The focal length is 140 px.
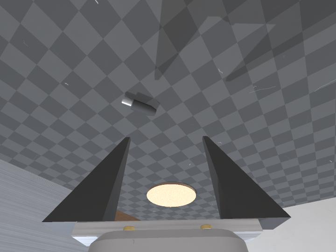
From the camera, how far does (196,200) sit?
1.032ft

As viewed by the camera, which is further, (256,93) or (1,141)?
(1,141)

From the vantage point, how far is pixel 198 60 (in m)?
0.131

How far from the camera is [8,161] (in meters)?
0.230

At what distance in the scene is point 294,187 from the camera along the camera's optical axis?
0.901ft

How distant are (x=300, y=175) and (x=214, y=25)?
283 millimetres

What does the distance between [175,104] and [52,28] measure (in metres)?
0.123

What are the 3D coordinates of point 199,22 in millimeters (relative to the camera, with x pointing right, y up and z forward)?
(25, 81, 113)

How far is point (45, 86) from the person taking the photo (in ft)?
0.488

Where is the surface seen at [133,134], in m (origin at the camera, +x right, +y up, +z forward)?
(-0.045, -0.011, 0.190)

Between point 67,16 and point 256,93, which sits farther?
point 256,93

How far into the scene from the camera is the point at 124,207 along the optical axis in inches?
13.48

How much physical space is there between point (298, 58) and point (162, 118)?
0.458 feet

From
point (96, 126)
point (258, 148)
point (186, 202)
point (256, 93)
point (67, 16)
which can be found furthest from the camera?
point (186, 202)

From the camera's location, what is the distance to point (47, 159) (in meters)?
0.225

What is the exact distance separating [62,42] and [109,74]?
43 millimetres

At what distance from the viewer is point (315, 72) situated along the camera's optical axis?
13.7 cm
